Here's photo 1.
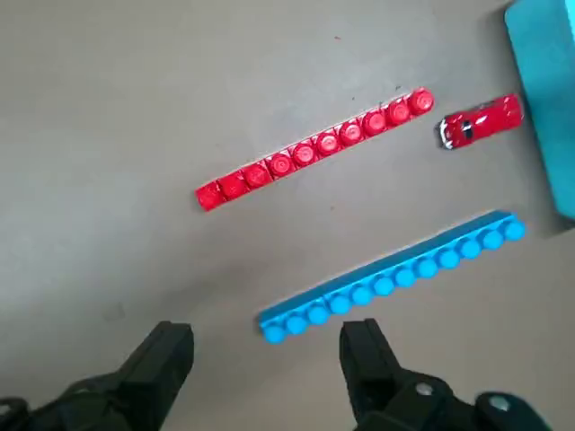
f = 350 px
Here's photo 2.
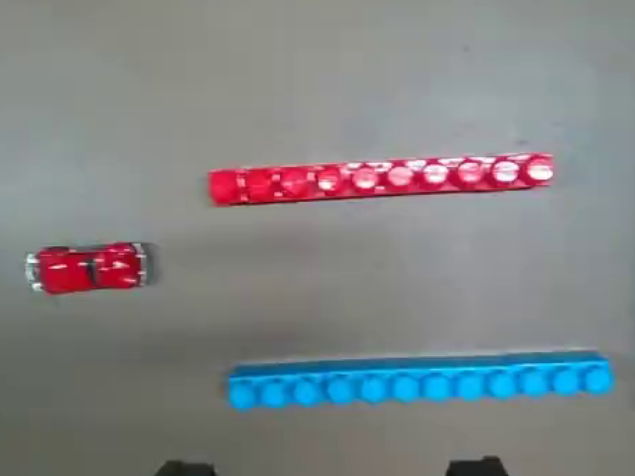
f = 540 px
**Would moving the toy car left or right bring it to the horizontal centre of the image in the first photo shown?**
Left.

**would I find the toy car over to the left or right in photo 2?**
Left.

